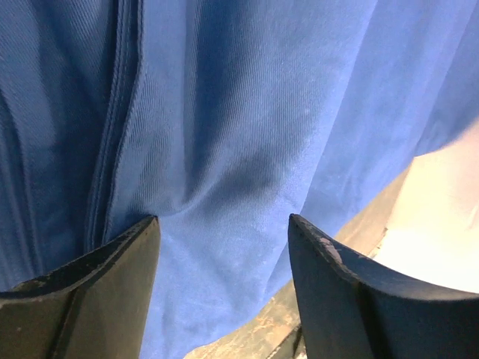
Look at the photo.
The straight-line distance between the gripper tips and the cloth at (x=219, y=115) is 0.048 metres.
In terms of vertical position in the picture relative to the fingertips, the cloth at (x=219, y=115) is further up.
